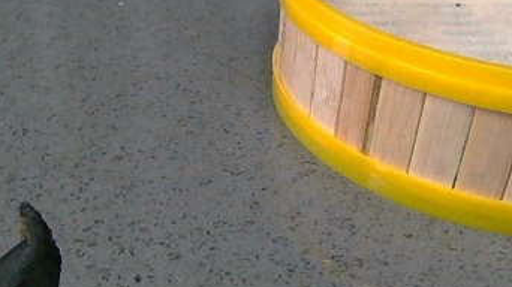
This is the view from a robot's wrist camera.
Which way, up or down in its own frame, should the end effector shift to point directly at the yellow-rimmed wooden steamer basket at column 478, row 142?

down

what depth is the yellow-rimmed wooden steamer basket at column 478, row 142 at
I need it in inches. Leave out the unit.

8.3

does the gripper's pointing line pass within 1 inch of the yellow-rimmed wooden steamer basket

no

